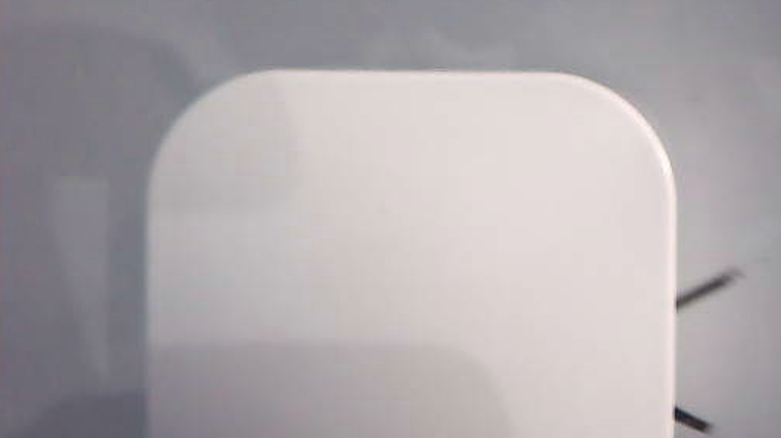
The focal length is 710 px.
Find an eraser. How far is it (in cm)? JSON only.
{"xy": [409, 324], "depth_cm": 8.6}
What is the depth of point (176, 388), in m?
0.085
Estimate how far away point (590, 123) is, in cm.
8.7
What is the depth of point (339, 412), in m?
0.086
